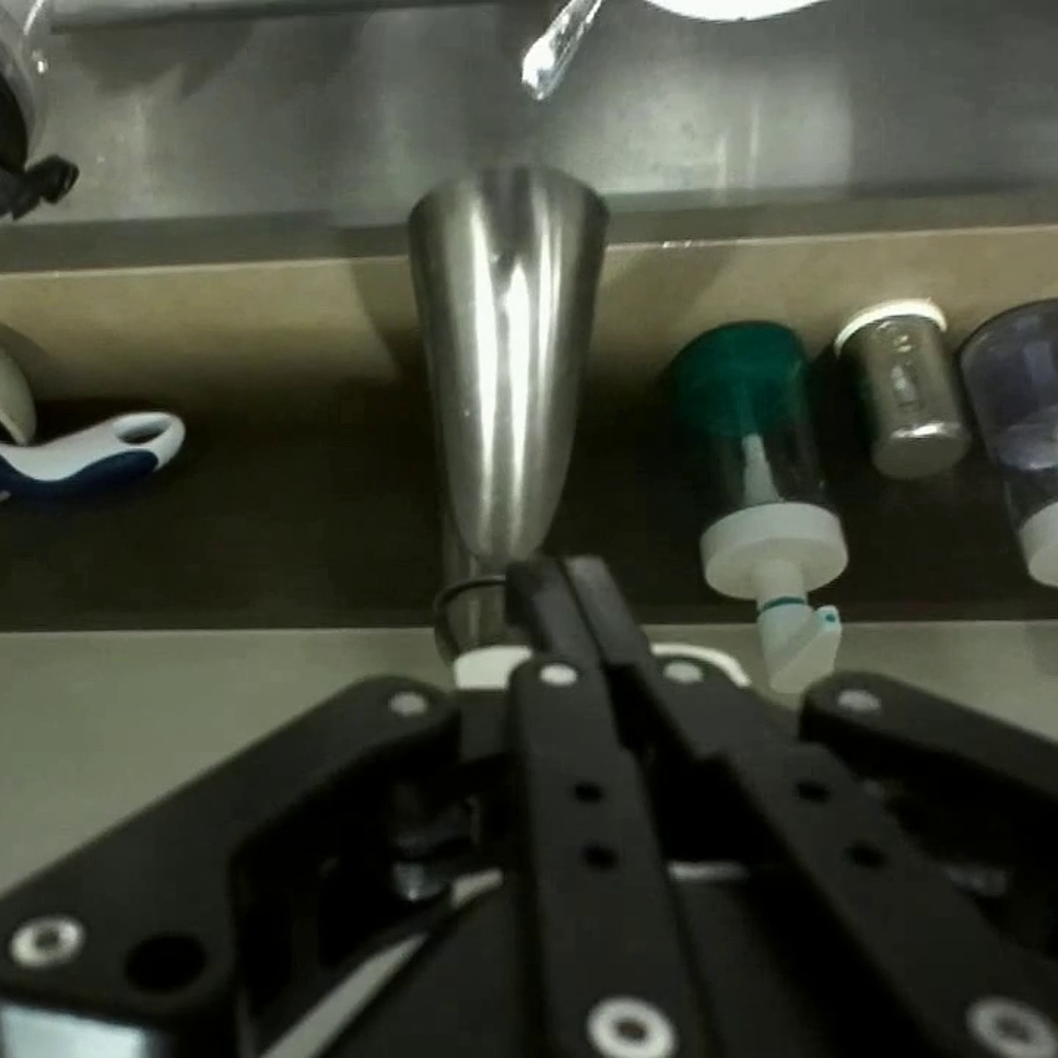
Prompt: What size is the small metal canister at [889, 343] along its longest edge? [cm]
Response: about 8.0 centimeters

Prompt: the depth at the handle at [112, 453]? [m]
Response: about 0.524 meters

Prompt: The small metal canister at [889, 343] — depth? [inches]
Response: about 18.8 inches

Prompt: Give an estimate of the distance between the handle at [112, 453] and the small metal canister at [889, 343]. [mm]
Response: about 361 millimeters

